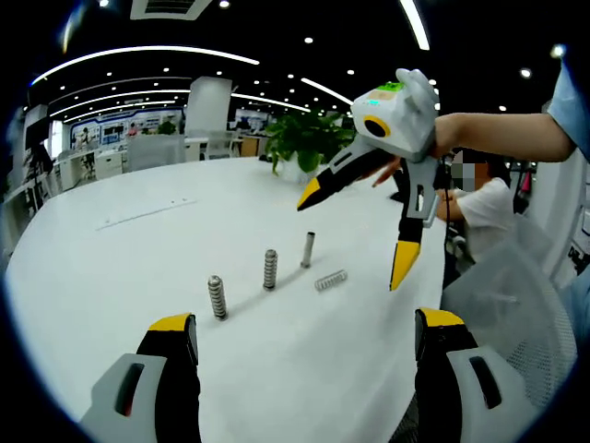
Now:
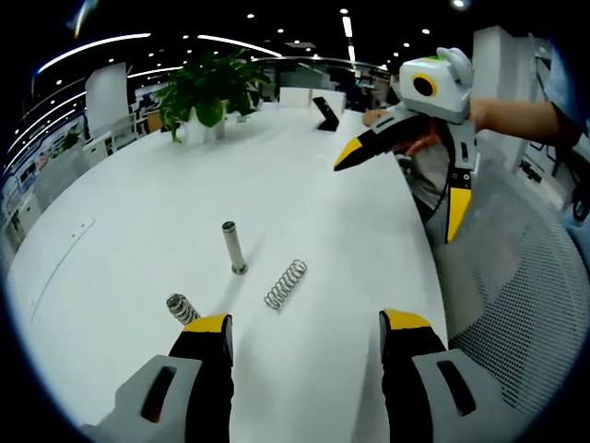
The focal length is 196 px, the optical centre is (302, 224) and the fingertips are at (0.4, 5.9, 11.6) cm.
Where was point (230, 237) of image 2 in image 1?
[310, 241]
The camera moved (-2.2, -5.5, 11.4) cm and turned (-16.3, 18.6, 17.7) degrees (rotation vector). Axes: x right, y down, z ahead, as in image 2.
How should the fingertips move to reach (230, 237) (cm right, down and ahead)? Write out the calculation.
Same point in image 1: (310, 241)
Lens distortion: small
Corrected for the turn = (310, 241) rotated by (16.3, -18.6, -17.7) degrees = (241, 192)
Disparity in y = 192 − 237 = -45 px
Pixels from centre = 192 − 224 = -32 px
Depth = (focal length × move down − pixels from centre × move ahead) ÷ disparity = (196 × (-5.5) − (-32) × 11.4) ÷ (-45) = (-1078 − (-364.8)) ÷ (-45) = -713.2 ÷ (-45) = 15.8 cm
Right of the camera ≈ -6.1 cm
Down from the camera ≈ 1.2 cm
Offset = (right, down, depth) − fingertips = (-6.1, 1.2, 15.8) − (0.4, 5.9, 11.6) = (-6.5, -4.7, 4.2) cm
Would the fingertips close on that exact spot? no
